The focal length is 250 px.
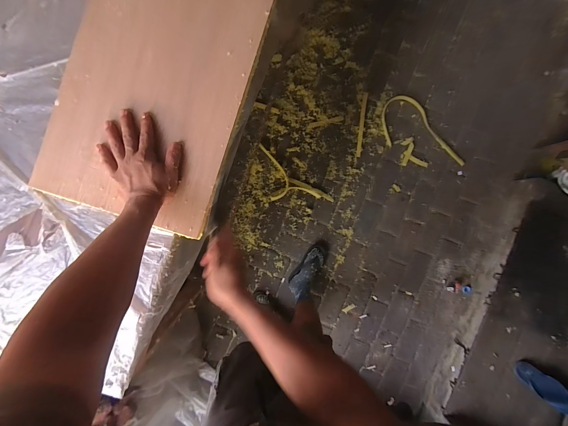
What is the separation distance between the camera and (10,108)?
17.60 inches

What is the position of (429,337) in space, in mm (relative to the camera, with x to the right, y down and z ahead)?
(716, 610, 1249)

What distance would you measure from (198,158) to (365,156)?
940mm

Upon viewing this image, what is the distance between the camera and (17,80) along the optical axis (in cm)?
44.2

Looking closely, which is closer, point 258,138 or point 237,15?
point 237,15

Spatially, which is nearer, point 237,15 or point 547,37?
point 237,15

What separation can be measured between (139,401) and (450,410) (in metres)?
1.228

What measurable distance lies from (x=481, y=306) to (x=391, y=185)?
663 millimetres

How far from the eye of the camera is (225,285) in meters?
0.406

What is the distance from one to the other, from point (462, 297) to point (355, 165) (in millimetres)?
805

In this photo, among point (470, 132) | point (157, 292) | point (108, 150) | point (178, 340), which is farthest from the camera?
point (470, 132)

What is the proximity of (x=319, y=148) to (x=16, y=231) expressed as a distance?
3.402 ft

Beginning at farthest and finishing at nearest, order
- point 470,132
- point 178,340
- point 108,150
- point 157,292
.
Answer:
point 470,132 > point 178,340 > point 157,292 > point 108,150

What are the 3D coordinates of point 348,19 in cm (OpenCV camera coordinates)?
(29.2, -87.7, 115.3)

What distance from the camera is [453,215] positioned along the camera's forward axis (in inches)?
47.76

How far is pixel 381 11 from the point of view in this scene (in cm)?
114.1

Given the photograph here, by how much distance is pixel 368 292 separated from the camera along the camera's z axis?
4.156 ft

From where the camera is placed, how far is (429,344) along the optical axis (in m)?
1.241

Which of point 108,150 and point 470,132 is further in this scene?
point 470,132

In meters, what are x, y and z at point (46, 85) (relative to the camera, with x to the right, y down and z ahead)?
(-0.417, -0.224, 0.447)

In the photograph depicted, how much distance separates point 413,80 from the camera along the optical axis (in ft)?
3.869

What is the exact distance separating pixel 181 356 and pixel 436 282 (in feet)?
4.074

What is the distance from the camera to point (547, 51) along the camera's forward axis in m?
1.198
